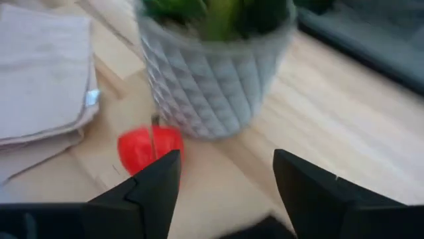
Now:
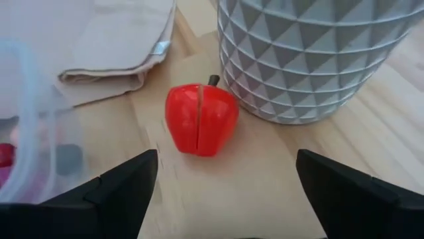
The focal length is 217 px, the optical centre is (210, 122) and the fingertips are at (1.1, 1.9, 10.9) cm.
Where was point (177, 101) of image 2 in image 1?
[130, 146]
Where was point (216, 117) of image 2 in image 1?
[167, 149]
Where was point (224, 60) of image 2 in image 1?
[161, 100]
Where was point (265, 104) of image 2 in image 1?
[202, 129]
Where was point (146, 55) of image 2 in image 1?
[79, 108]
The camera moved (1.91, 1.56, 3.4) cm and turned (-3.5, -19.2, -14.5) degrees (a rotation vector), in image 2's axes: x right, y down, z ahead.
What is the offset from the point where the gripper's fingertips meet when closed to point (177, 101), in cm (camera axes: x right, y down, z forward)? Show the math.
In image 1: (130, 146)
Lens distortion: small
Without the rotation = (130, 146) rotated by (3.5, 19.2, 14.5) degrees = (204, 121)
Disparity in x = 204 − 177 = 27 px
Pixels from centre = 204 − 210 = -6 px
Depth = (focal length × move right − pixels from centre × move ahead) / disparity = (217 × 1.91 − (-6) × 3.4) / 27 = (414.47 − (-20.4)) / 27 = 434.87 / 27 = 16.1 cm
Right of the camera = (x − centre x) × depth / focal length = (177 − 210) × 16.1 / 217 = -2.4 cm
Down from the camera = (y − centre y) × depth / focal length = (101 − 122) × 16.1 / 217 = -1.6 cm
From the fingertips = (right, down, depth) − fingertips = (-2.4, -1.6, 16.1) − (1.1, 1.9, 10.9) = (-3.5, -3.5, 5.2) cm
Would the fingertips close on that exact spot? no
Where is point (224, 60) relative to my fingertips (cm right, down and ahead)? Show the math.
In image 1: (161, 100)
Lens distortion: small
Without the rotation = (161, 100) rotated by (3.5, 19.2, 14.5) degrees = (243, 85)
Disparity in y = 85 − 60 = 25 px
Pixels from centre = 85 − 122 = -37 px
Depth = (focal length × move down − pixels from centre × move ahead) / disparity = (217 × 1.56 − (-37) × 3.4) / 25 = (338.52 − (-125.8)) / 25 = 464.32 / 25 = 18.6 cm
Right of the camera = (x − centre x) × depth / focal length = (224 − 210) × 18.6 / 217 = 1.2 cm
Down from the camera = (y − centre y) × depth / focal length = (60 − 122) × 18.6 / 217 = -5.3 cm
From the fingertips = (right, down, depth) − fingertips = (1.2, -5.3, 18.6) − (1.1, 1.9, 10.9) = (0.1, -7.2, 7.7) cm
Would the fingertips close on that exact spot? no
